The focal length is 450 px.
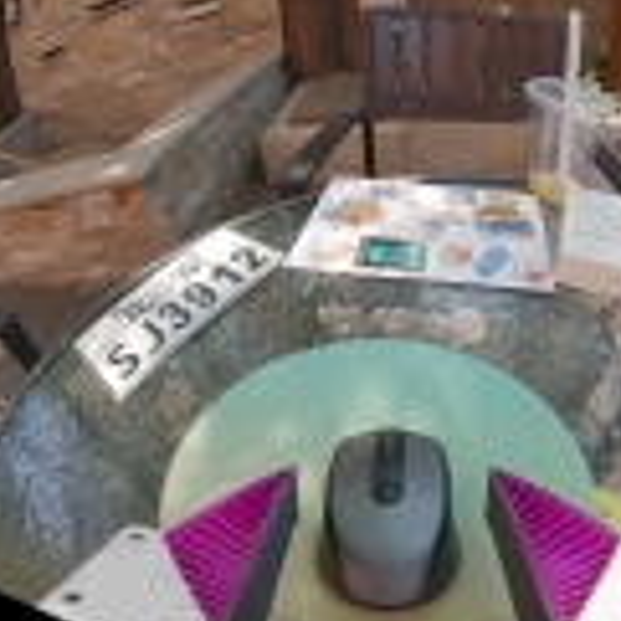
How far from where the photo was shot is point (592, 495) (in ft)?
0.609

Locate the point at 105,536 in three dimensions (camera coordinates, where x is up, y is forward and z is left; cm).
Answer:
(-12.6, 21.3, 12.4)

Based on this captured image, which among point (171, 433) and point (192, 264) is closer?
point (171, 433)

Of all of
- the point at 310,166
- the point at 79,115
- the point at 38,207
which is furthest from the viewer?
the point at 79,115

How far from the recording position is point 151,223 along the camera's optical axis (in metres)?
1.485

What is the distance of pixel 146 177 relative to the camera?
4.592 ft

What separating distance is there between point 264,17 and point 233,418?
9.847 feet

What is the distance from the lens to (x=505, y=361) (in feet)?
0.863

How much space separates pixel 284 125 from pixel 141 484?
2.052m

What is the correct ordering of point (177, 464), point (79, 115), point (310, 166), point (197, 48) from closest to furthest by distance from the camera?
point (177, 464) → point (310, 166) → point (197, 48) → point (79, 115)

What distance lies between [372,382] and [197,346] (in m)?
0.127

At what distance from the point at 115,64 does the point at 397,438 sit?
3.608m

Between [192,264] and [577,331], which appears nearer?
[577,331]

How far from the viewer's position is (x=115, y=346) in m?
0.323

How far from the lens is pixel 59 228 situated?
157.9cm

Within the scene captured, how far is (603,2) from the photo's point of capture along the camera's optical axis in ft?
6.748

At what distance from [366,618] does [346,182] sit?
400mm

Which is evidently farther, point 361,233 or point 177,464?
point 361,233

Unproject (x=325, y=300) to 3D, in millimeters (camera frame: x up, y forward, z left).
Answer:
(8, 330, -11)

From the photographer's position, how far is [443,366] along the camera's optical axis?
266mm

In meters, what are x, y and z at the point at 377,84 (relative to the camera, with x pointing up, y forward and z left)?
(0.528, 0.949, -0.138)

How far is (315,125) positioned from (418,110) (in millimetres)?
1092

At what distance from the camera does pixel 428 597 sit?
0.154 m
